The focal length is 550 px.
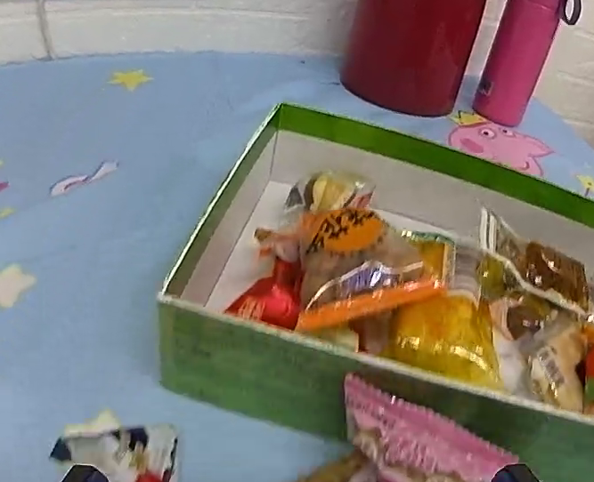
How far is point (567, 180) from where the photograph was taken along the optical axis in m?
0.533

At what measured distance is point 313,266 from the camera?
261mm

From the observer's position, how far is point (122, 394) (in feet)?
0.861

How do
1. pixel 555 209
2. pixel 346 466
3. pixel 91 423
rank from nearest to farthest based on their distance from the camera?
1. pixel 346 466
2. pixel 91 423
3. pixel 555 209

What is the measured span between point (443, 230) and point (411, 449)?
9.20 inches

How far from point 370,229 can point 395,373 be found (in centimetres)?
7.7

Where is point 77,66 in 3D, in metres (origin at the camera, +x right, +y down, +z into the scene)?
(-0.242, -0.203, 0.561)

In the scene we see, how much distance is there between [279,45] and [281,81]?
0.083 meters

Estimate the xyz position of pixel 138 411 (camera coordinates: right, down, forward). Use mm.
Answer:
(-80, 83, 256)

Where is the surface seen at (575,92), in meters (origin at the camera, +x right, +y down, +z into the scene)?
(0.434, -0.248, 0.768)

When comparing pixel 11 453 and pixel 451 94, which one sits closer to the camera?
pixel 11 453

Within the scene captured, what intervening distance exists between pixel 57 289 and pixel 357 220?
183 millimetres

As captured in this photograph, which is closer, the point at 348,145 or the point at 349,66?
the point at 348,145

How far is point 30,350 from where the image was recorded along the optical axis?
0.272 m

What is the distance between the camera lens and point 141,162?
1.397 ft

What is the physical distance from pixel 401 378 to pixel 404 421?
0.019 meters

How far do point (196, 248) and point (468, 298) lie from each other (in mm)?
133

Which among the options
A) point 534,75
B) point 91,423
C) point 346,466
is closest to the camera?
point 346,466

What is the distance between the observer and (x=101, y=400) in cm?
25.7

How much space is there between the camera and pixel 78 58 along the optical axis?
0.579m

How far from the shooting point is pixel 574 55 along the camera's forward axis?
0.721 m

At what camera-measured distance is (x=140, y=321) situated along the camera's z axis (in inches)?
11.83

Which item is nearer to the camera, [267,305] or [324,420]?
[324,420]
